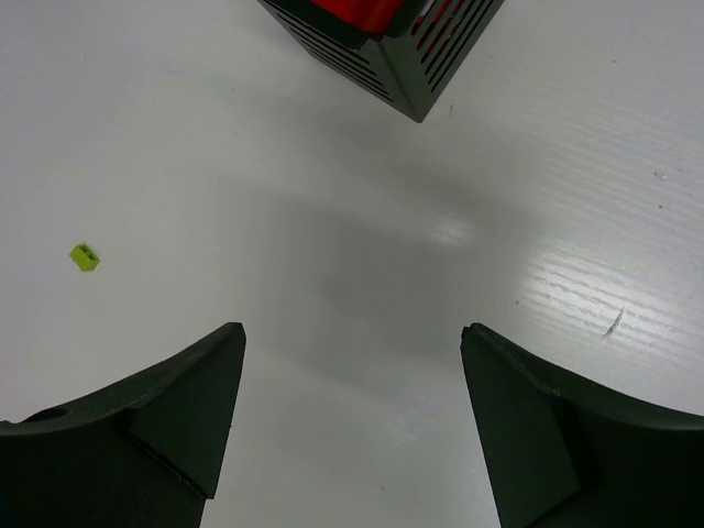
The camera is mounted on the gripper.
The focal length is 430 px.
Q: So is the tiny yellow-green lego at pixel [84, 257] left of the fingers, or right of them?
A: left
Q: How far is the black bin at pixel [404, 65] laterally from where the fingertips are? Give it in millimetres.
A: right: 19
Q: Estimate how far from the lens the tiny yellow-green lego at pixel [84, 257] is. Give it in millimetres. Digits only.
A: 282
